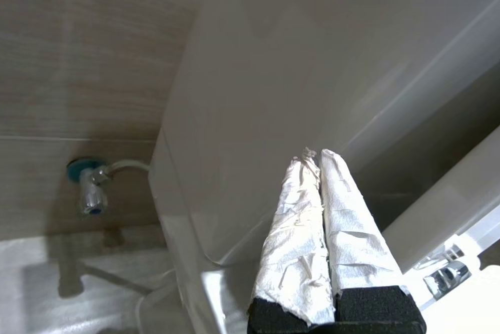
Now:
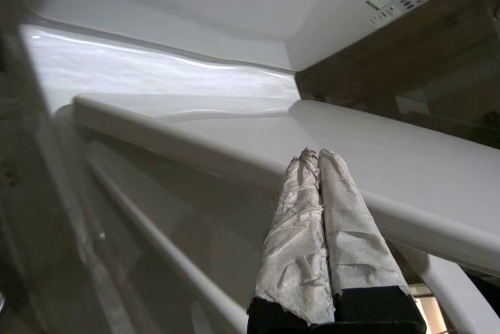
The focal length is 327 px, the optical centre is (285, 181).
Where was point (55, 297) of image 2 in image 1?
out of view
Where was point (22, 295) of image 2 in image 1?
out of view
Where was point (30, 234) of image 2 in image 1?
out of view
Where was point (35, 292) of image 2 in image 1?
out of view
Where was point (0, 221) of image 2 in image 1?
out of view
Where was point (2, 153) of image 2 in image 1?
out of view
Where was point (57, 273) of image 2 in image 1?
out of view
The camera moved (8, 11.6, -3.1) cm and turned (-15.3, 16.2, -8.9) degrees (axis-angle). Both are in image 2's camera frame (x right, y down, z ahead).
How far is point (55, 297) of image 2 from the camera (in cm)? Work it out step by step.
Match in image 1: out of view, so can't triangulate
Depth by eye ≈ 52.0 cm
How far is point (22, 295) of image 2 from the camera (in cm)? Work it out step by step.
Match in image 1: out of view, so can't triangulate
Depth by eye ≈ 53.2 cm
